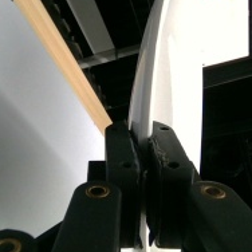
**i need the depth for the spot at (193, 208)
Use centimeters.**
about 6.9 cm

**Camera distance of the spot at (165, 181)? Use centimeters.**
about 7.8 cm

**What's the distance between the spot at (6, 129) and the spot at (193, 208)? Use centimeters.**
about 19.7 cm

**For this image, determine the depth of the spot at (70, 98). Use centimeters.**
about 35.2 cm

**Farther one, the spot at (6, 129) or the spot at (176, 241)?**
the spot at (6, 129)

